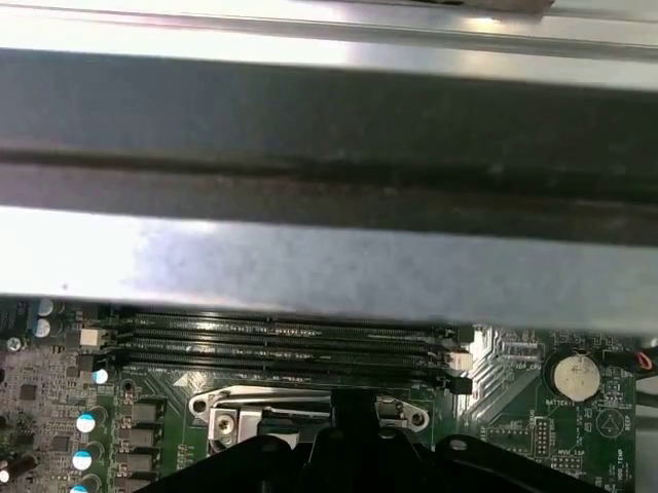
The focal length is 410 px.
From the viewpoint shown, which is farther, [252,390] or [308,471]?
[252,390]

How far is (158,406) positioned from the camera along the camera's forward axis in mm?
173

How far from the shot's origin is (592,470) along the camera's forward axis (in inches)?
6.87

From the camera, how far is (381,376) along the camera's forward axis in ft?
0.573

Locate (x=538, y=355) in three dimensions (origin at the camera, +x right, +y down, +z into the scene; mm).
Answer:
(93, 46, 178)

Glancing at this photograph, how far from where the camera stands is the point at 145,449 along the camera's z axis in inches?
6.69

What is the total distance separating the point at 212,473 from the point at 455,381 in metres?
0.102

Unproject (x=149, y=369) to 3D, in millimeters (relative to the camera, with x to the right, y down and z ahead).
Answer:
(-76, 51, 175)

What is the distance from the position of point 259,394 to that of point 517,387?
112 millimetres

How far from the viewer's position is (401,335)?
0.574ft

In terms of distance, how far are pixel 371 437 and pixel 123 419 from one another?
11.7 centimetres

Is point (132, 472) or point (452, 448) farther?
point (132, 472)

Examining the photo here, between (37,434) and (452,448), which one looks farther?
(37,434)

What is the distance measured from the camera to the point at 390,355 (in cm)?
17.5

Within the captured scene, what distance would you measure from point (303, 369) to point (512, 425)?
0.094 m

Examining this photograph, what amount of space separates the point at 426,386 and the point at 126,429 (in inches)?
5.10

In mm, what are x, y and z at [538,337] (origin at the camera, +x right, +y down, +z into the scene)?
(93, 38, 178)

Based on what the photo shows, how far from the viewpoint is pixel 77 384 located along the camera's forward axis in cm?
17.5

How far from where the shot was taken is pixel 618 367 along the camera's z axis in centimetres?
17.8

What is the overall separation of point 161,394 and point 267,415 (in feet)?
0.154

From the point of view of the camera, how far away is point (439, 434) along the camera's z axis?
174 mm
